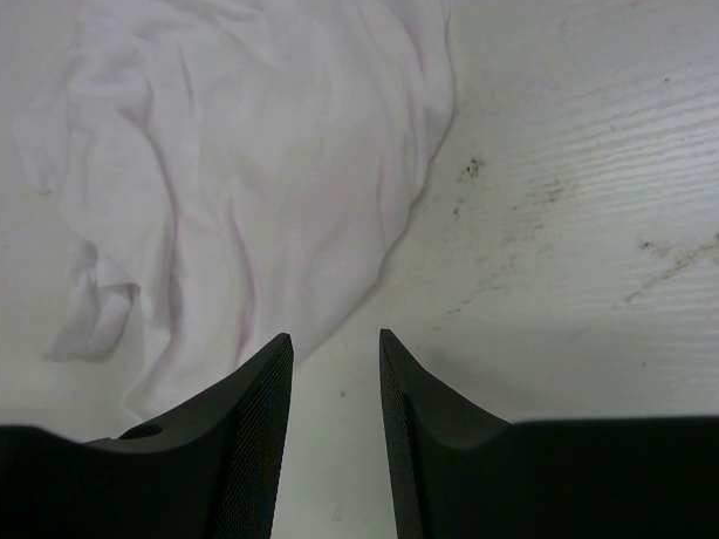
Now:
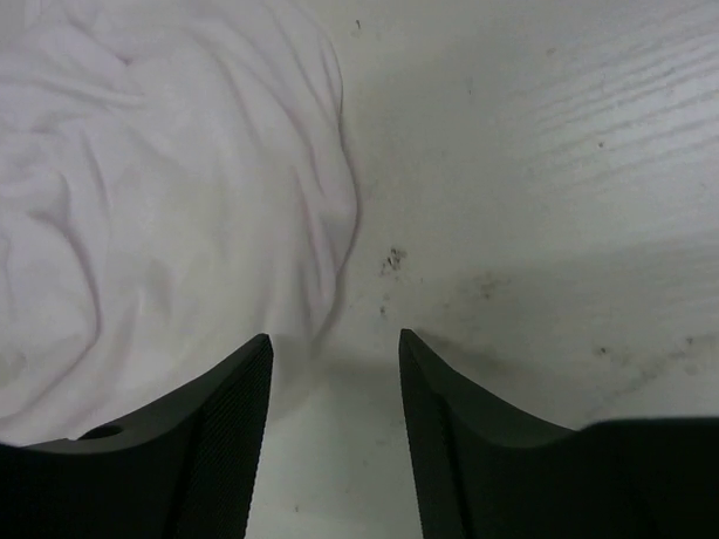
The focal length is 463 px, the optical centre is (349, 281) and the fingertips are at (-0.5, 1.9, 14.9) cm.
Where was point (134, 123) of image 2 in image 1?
[239, 34]
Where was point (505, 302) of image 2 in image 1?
[566, 206]
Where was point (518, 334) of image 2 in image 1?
[575, 232]
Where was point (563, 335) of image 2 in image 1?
[613, 234]
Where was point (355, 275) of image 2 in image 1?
[439, 175]
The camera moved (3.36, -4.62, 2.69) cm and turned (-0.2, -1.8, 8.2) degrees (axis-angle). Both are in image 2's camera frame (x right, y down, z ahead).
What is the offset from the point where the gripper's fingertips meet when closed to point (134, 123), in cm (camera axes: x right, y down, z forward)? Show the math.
In image 1: (239, 34)
Lens distortion: small
With the camera's turn undone = (239, 34) rotated by (0.2, 1.8, -8.2) degrees = (220, 51)
Shift in x = 220 - 134 = 86 px
Pixels from centre = 220 - 349 = -129 px
Depth = (focal length * move right - pixels from centre * move ahead) / shift = (463 * 3.36 - (-129) * 2.69) / 86 = (1555.68 - (-347.01)) / 86 = 1902.69 / 86 = 22.1 cm
Right of the camera ≈ -10.5 cm
Down from the camera ≈ -7.7 cm
Offset = (right, down, depth) - fingertips = (-10.5, -7.7, 22.1) - (-0.5, 1.9, 14.9) = (-10.0, -9.6, 7.2) cm
Between the fingers? no
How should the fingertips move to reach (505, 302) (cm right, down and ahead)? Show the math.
In image 1: (566, 206)
Lens distortion: small
With the camera's turn undone = (566, 206) rotated by (0.2, 1.8, -8.2) degrees = (571, 171)
Shift in y = 171 - 302 = -131 px
Pixels from centre = 171 - 281 = -110 px
Depth = (focal length * move down - pixels from centre * move ahead) / shift = (463 * (-4.62) - (-110) * 2.69) / (-131) = (-2139.06 - (-295.9)) / (-131) = -1843.16 / (-131) = 14.1 cm
Right of the camera = (x - centre x) * depth / focal length = (505 - 349) * 14.1 / 463 = 4.8 cm
Down from the camera = (y - centre y) * depth / focal length = (302 - 281) * 14.1 / 463 = 0.6 cm
Offset = (right, down, depth) - fingertips = (4.8, 0.6, 14.1) - (-0.5, 1.9, 14.9) = (5.3, -1.3, -0.8) cm
Between the fingers? no
